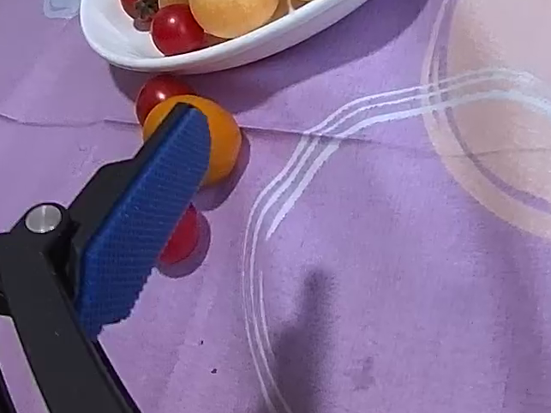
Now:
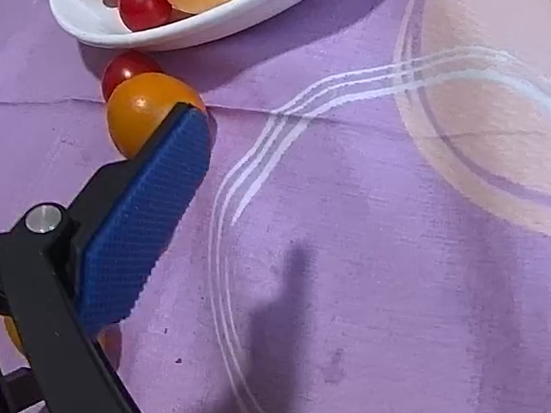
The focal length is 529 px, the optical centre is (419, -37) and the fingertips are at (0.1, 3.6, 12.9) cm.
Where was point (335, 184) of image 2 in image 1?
[365, 200]
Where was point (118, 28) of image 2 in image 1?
[151, 52]
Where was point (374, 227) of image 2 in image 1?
[401, 241]
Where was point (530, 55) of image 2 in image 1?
out of view
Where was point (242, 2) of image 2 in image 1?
[273, 27]
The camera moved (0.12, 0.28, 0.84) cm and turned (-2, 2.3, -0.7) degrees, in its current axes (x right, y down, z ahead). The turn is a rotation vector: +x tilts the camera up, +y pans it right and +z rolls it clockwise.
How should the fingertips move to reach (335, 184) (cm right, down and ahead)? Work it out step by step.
Same point in image 1: (365, 200)
Lens distortion: too large to triangulate
Depth ≈ 16.2 cm
Right of the camera ≈ -2.8 cm
Down from the camera ≈ 7.3 cm
Offset = (right, down, depth) − fingertips = (-2.8, 7.3, 16.2) − (0.1, 3.6, 12.9) = (-2.9, 3.7, 3.3) cm
Between the fingers? no
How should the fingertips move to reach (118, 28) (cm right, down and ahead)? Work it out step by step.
Same point in image 1: (151, 52)
Lens distortion: too large to triangulate
Depth ≈ 24.1 cm
Right of the camera ≈ -15.6 cm
Down from the camera ≈ 3.4 cm
Offset = (right, down, depth) − fingertips = (-15.6, 3.4, 24.1) − (0.1, 3.6, 12.9) = (-15.7, -0.2, 11.2) cm
Between the fingers? no
